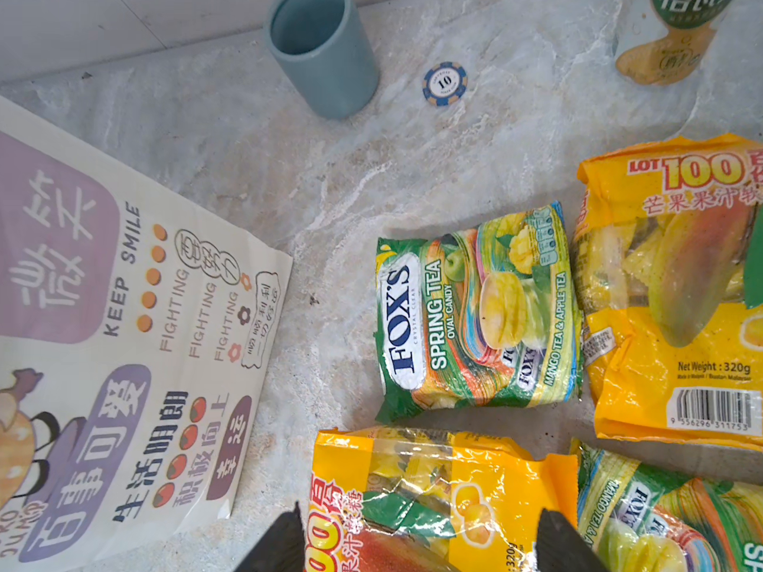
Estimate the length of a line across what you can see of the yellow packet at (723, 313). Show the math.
True span ≈ 17.0 cm
Opposite edges: (704, 142), (738, 446)
Span in pixels = √((738 − 704)² + (446 − 142)²) = 306 px
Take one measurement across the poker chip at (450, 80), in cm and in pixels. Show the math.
True span ≈ 4.1 cm
Opposite edges: (423, 94), (466, 73)
Span in pixels = √((466 − 423)² + (94 − 73)²) = 48 px
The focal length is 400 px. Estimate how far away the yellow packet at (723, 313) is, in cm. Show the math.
Distance from the camera = focal length × true span ÷ span in pixels = 400 × 17.0 ÷ 306 = 22.2 cm
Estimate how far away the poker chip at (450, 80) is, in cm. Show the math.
Distance from the camera = focal length × true span ÷ span in pixels = 400 × 4.1 ÷ 48 = 34.2 cm
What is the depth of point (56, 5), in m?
0.434
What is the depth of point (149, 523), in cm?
25.8
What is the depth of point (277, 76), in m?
0.408
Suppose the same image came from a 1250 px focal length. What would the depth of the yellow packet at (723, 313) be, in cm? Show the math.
Distance from the camera = focal length × true span ÷ span in pixels = 1250 × 17.0 ÷ 306 = 69.4 cm
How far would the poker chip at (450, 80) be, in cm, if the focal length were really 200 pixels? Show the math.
Distance from the camera = focal length × true span ÷ span in pixels = 200 × 4.1 ÷ 48 = 17.1 cm
